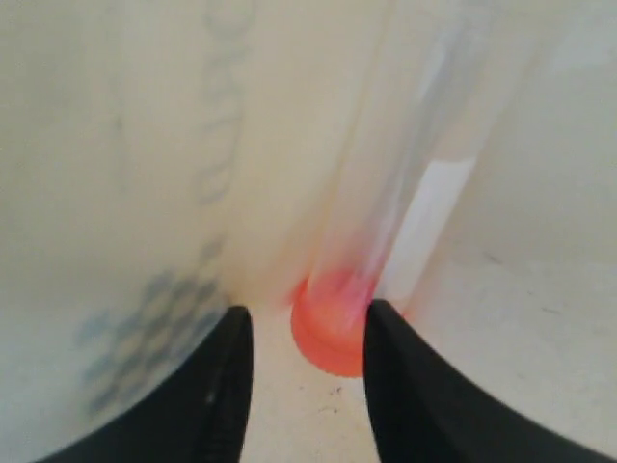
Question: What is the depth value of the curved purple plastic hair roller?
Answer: No curved purple plastic hair roller in this image.

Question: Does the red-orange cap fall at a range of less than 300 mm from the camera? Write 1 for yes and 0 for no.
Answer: 1

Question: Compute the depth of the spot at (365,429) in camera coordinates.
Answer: Roughly 182 mm.

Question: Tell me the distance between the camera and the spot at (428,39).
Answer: Roughly 99 mm.

